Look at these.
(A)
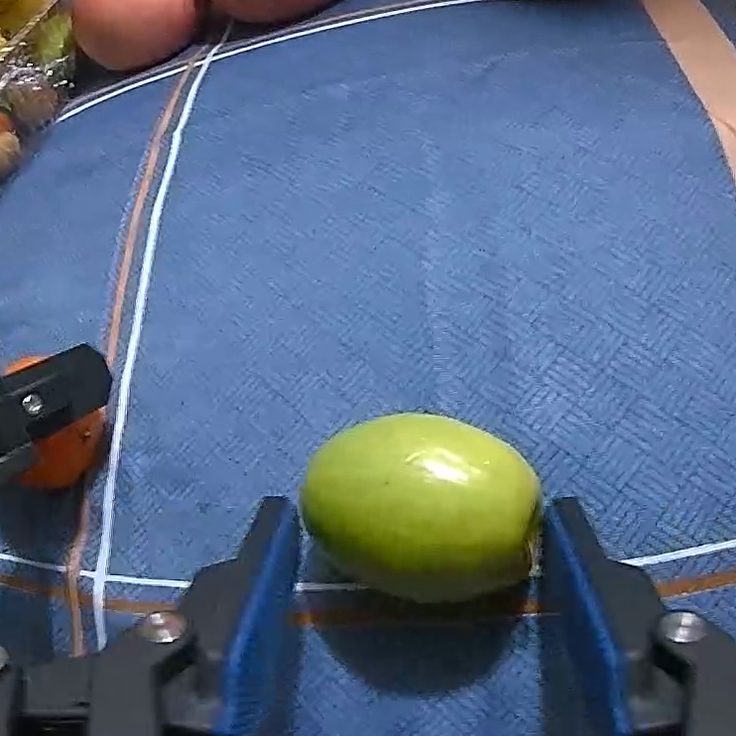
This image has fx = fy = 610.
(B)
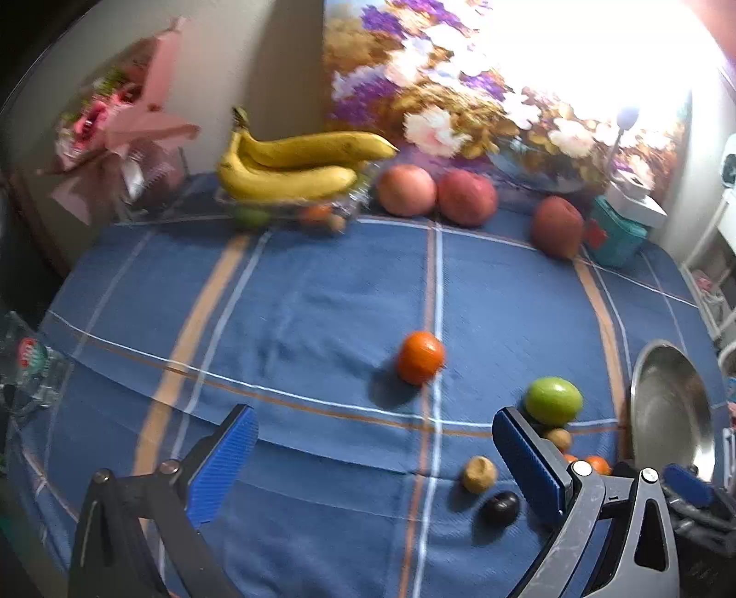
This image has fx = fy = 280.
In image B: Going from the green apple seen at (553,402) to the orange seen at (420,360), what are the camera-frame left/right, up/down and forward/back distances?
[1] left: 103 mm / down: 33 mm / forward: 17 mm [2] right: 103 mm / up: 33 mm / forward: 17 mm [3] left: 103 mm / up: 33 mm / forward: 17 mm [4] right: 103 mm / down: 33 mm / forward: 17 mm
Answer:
3
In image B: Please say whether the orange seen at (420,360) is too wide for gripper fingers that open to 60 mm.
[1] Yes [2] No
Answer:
2
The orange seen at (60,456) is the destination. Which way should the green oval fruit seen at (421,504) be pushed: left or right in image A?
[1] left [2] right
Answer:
1
